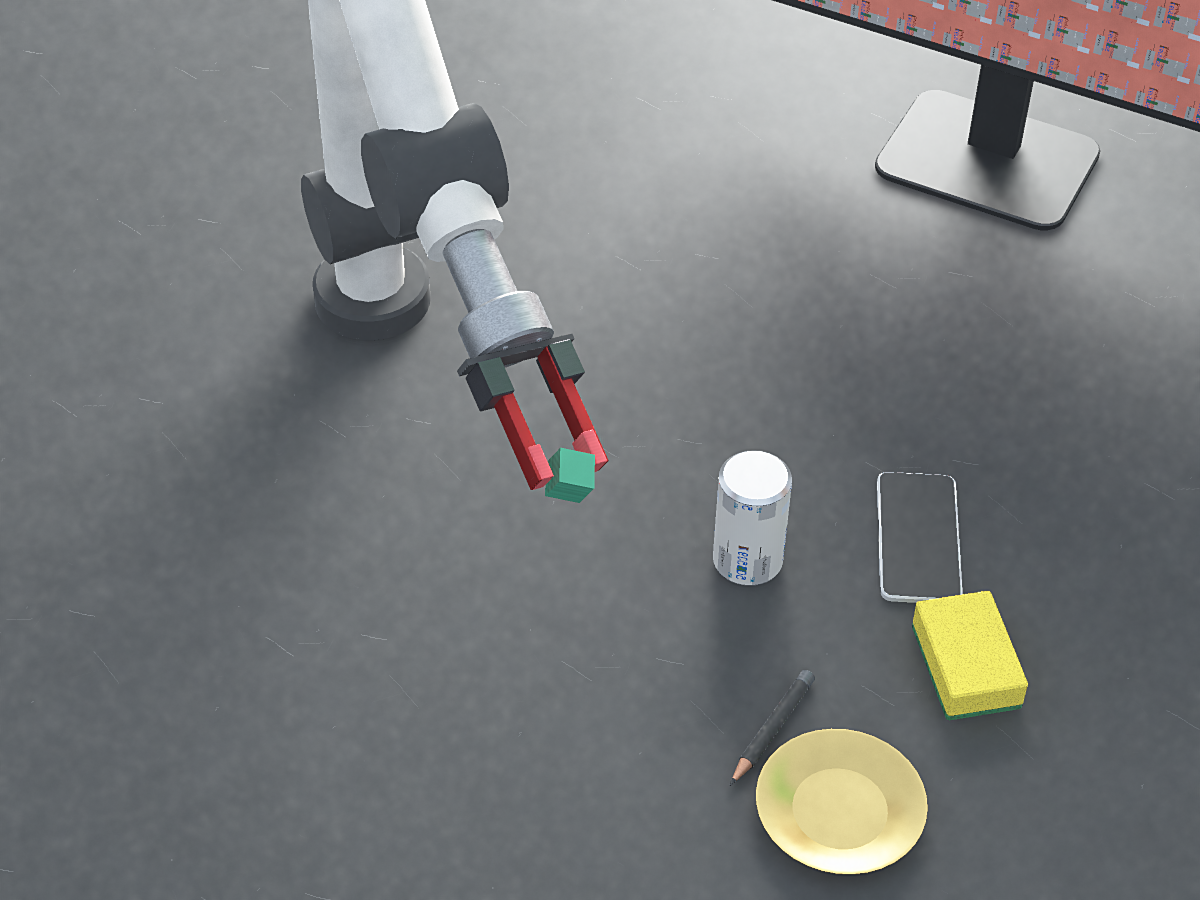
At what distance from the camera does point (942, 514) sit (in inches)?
81.32

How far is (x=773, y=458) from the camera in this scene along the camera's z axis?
195.9 cm

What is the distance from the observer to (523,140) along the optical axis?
8.026 ft

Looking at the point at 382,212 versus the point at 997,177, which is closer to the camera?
the point at 382,212

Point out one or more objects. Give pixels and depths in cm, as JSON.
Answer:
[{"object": "can", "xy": [751, 517], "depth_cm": 193.9}, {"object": "phone", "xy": [918, 537], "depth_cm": 204.6}]

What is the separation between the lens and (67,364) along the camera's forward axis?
2202 millimetres

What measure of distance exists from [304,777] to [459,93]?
0.945 m

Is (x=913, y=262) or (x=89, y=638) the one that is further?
(x=913, y=262)

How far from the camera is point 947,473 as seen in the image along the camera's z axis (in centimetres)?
211.2

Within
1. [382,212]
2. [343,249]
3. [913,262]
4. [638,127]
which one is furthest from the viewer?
[638,127]

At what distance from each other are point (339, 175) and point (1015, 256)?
737 millimetres

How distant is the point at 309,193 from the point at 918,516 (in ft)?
2.224

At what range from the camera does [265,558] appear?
2033mm

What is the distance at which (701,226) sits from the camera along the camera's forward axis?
235.1cm

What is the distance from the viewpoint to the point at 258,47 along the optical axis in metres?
2.557

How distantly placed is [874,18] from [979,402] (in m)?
0.470

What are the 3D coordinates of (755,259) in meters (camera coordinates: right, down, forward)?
(0.167, -0.204, 2.316)

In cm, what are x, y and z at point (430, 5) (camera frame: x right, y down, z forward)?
(-20.5, -53.8, 261.5)
